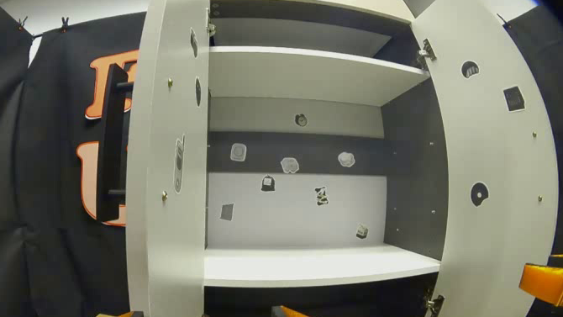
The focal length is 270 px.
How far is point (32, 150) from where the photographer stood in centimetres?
67.6

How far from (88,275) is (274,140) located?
33.38 inches

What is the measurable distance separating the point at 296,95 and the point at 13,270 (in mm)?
1169

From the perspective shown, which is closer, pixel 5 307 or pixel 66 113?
pixel 5 307

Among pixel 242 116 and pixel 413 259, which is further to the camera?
pixel 242 116

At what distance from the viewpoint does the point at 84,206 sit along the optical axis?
29.15 inches

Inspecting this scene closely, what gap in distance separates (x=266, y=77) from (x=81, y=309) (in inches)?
44.00

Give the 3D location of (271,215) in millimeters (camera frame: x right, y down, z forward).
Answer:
(-24, 184, 754)

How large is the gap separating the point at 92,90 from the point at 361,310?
1259mm

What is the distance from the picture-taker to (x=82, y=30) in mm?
860

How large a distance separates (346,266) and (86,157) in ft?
2.968

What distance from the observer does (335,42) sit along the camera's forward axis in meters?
0.799

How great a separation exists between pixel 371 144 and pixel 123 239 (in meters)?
0.905

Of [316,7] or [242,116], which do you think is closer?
[316,7]

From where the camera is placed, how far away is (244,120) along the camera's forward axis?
0.796 m

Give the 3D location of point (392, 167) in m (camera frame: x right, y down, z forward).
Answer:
(0.354, 0.022, 0.800)

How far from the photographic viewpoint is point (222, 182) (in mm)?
759

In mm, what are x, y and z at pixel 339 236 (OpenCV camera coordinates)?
(183, 252, 759)

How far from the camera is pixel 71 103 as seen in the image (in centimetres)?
78.7

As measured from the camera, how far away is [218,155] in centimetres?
77.2

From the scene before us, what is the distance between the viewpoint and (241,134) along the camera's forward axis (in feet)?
2.599
